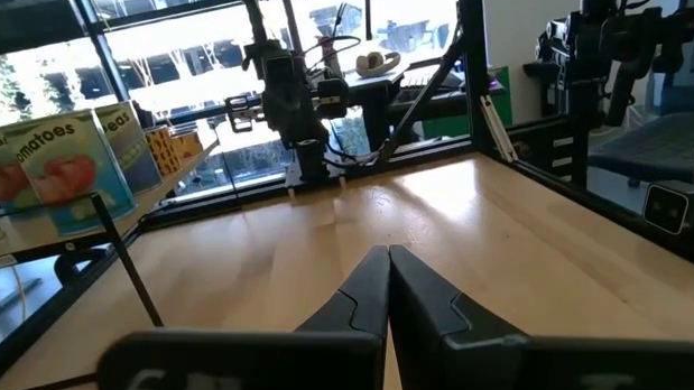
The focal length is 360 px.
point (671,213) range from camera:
35.7 centimeters
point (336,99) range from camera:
60.6 centimeters
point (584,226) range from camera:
42.1 centimeters
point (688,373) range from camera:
3.5 centimeters
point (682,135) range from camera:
97.4 centimeters
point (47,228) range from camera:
33.4 centimeters
